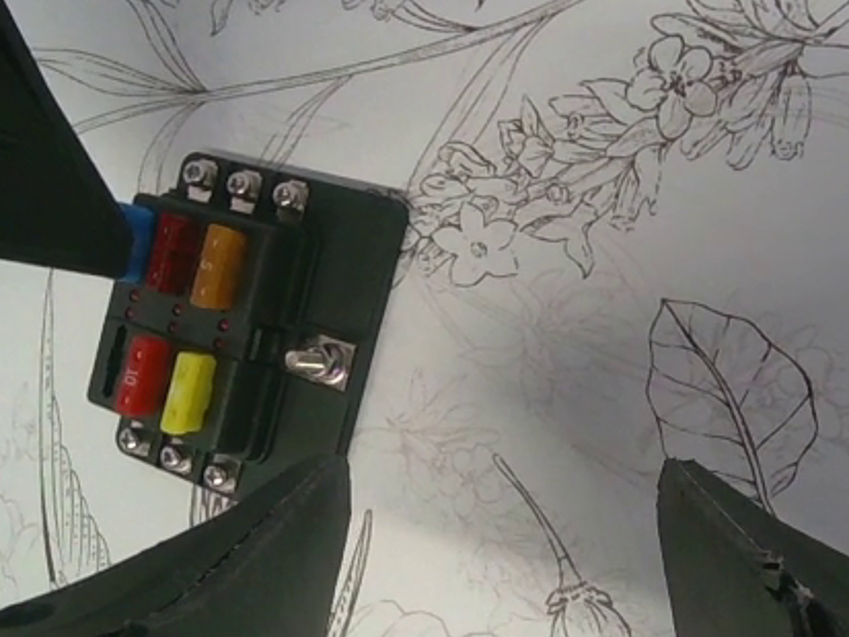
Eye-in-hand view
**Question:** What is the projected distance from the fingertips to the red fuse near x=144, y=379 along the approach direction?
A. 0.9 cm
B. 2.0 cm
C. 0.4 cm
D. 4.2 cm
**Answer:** D

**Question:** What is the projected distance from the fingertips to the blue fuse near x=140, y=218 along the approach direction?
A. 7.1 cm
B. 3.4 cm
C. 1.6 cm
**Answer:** A

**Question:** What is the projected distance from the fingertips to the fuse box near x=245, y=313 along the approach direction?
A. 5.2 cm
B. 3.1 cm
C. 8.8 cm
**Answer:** A

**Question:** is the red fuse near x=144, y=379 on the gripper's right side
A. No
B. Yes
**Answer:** A

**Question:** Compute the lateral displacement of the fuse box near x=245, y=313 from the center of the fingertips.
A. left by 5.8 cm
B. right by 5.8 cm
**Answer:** A

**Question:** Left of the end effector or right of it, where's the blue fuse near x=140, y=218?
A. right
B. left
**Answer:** B

